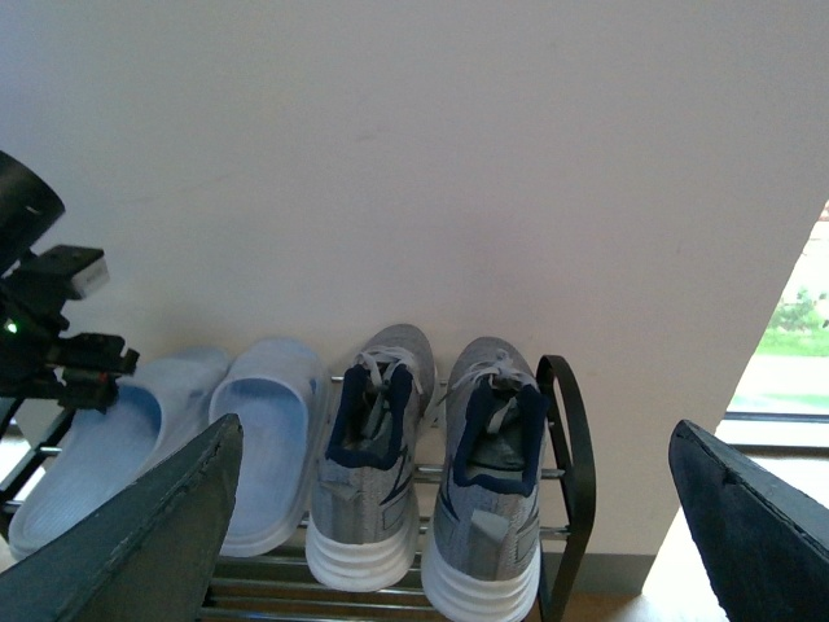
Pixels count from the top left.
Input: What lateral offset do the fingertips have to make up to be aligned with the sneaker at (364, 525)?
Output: Left: 43 millimeters
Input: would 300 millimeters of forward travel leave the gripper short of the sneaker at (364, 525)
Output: Nope
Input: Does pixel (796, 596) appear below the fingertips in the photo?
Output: Yep
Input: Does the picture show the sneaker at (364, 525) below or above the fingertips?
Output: Below
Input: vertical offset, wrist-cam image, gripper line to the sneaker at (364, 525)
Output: Down: 230 millimeters
